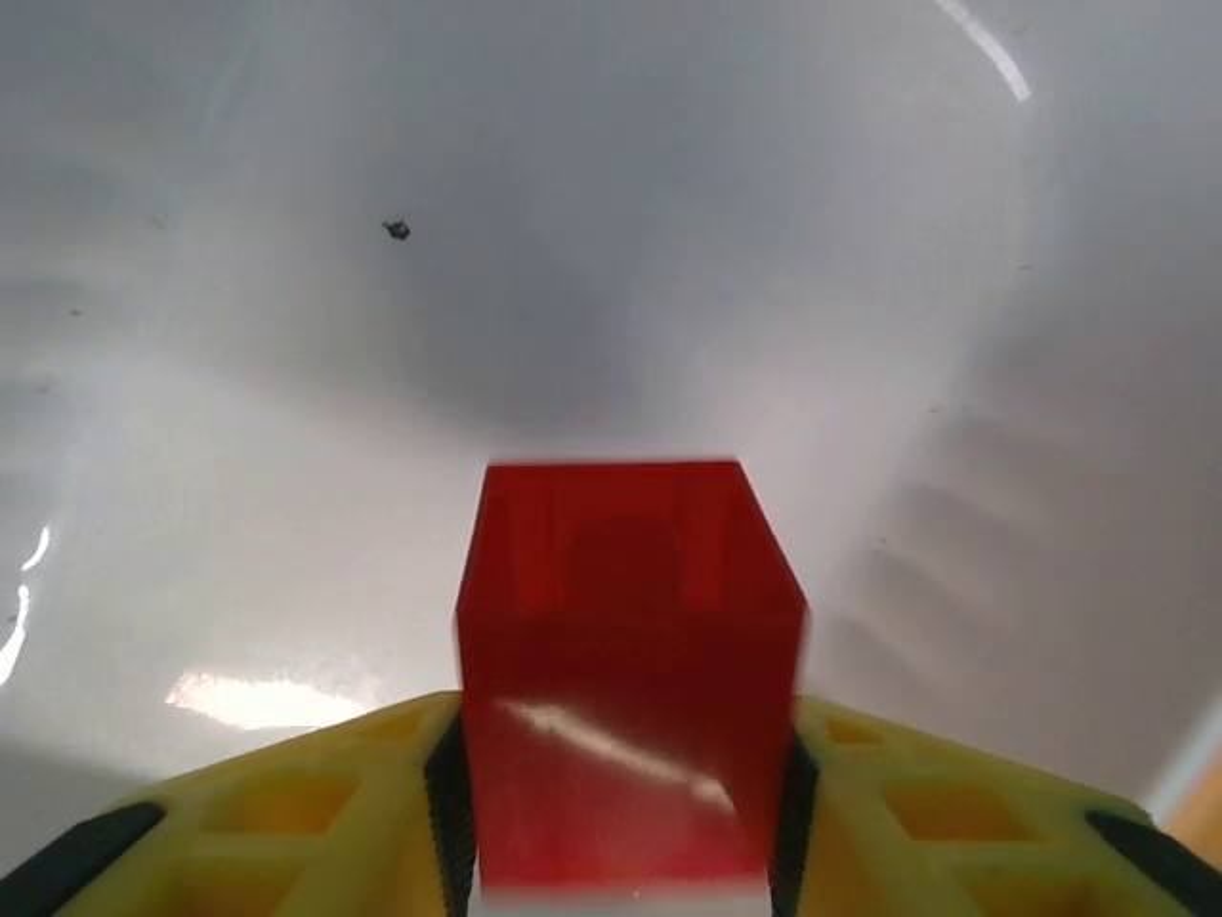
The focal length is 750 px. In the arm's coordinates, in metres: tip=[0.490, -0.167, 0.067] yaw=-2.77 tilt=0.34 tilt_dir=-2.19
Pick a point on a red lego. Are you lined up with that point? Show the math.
Red lego: at (631, 671)
Spot straight below the gripper: (620, 730)
Offset right in the picture ≈ -0.003 m
Offset up in the picture ≈ 0.019 m
Picture right, in the arm's axes = (cos(yaw), sin(yaw)) = (cos(-2.77), sin(-2.77)) = (-0.932, -0.363)
Picture up, in the arm's axes = (-sin(yaw), cos(yaw)) = (0.363, -0.932)
Move = offset right · picture right + offset up · picture up = -0.003 · (-0.932, -0.363) + 0.019 · (0.363, -0.932) = (0.010, -0.017) m
Target = tip + move = (0.490, -0.167) + (0.010, -0.017) = (0.500, -0.184) m
Length of the move = √(0.010² + (-0.017)²) = 0.01972 m
Lined up (within 0.02 m)? 0.01972 < 0.02, so yes
